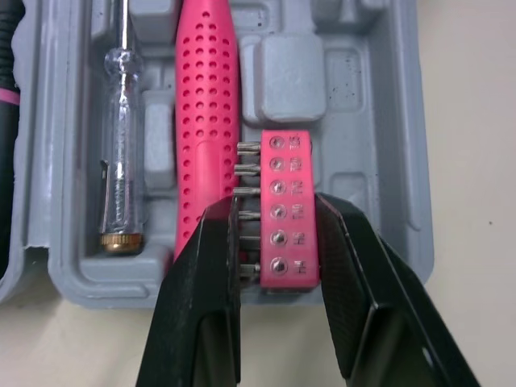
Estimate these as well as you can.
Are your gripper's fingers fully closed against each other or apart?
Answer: They are apart, with a pink block between them.
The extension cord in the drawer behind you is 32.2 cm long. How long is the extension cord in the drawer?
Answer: 32.2 cm
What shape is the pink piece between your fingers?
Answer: A rectangular block
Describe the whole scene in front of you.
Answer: My two dark gripper fingers are on either side of a pink block with metal bits sticking out of its side, over a grey moulded plastic case. The case also holds a long pink item with a dotted surface and a clear-handled screwdriver. The case rests on a pale surface, and part of a black item with a pink band shows at the left edge.
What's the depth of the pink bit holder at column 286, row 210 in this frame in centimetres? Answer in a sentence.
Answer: Measured from the camera, the pink bit holder at column 286, row 210 is 9.2 centimeters away.
